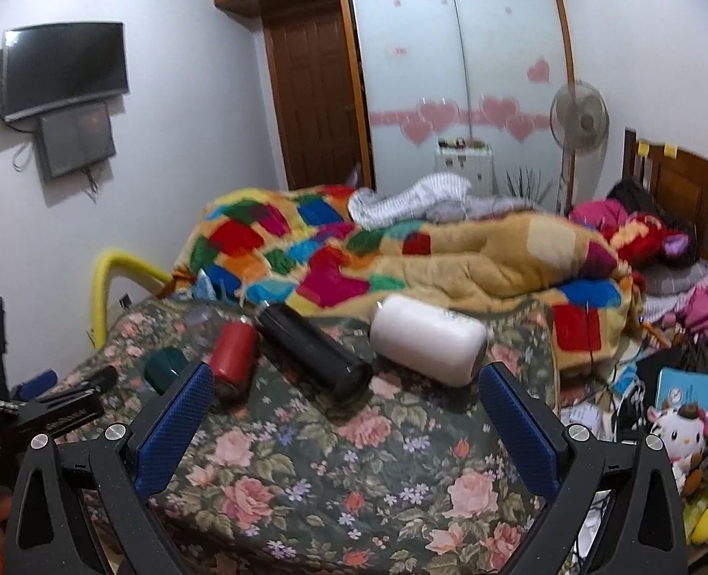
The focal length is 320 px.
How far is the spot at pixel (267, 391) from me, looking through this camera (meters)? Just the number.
0.406

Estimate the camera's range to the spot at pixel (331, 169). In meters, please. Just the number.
2.849

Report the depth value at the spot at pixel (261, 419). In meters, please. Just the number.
0.367

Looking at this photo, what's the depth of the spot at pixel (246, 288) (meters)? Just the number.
0.763

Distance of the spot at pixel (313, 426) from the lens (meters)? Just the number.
0.353

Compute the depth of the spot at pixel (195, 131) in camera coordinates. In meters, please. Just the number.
1.734

